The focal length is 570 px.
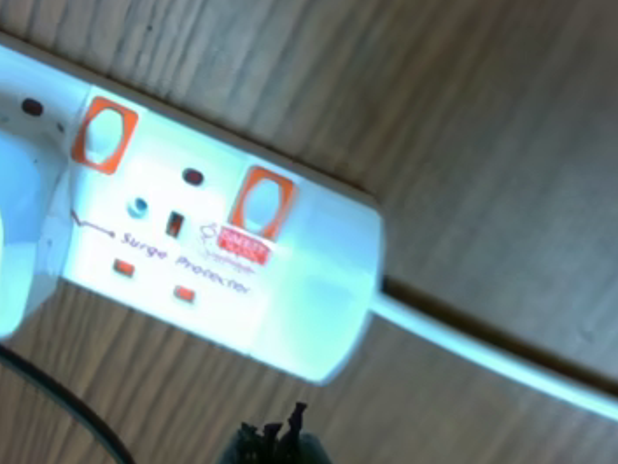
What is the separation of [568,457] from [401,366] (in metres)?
0.083

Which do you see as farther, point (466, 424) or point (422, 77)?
point (466, 424)

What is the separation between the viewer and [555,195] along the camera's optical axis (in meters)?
0.200

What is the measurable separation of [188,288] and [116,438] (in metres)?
0.099

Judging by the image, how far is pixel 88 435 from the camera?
24.3 centimetres

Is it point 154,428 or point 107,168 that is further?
point 154,428

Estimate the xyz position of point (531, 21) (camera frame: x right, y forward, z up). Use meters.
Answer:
(0.070, 0.183, 0.066)

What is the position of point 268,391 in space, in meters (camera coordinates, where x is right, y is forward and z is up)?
(-0.017, 0.232, -0.066)

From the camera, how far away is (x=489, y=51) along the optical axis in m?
0.186

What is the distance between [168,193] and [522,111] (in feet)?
0.389

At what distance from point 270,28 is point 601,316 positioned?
0.158m

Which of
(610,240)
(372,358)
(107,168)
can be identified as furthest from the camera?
(372,358)

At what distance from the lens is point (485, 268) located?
0.688 ft

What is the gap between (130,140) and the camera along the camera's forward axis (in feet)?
0.576

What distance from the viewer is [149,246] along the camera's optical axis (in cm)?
18.6

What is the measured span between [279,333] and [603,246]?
0.119m

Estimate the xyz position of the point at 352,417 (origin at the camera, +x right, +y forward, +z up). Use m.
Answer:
(0.018, 0.234, -0.077)

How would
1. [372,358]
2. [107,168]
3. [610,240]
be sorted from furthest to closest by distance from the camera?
1. [372,358]
2. [610,240]
3. [107,168]

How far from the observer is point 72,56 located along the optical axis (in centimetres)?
19.0

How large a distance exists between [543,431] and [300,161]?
14.9 cm

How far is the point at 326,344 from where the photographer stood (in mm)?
195

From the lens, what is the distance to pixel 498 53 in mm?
186

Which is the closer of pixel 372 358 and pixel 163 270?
pixel 163 270
